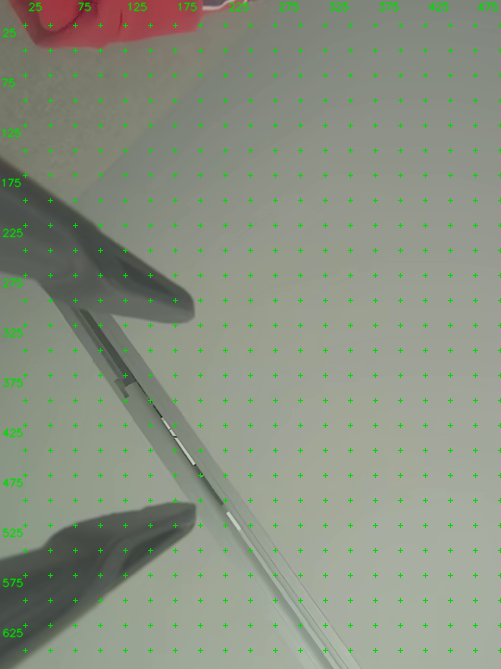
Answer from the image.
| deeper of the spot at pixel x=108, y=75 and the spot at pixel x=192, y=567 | the spot at pixel x=192, y=567 |
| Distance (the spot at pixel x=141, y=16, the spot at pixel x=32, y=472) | 72.6 centimetres |
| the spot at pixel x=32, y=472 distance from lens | 74.4 centimetres |
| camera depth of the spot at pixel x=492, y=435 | 59.1 centimetres |
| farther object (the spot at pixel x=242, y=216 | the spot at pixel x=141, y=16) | the spot at pixel x=242, y=216 |
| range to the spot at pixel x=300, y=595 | 63.3 centimetres |
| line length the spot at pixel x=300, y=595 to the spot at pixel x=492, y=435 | 35.9 centimetres |
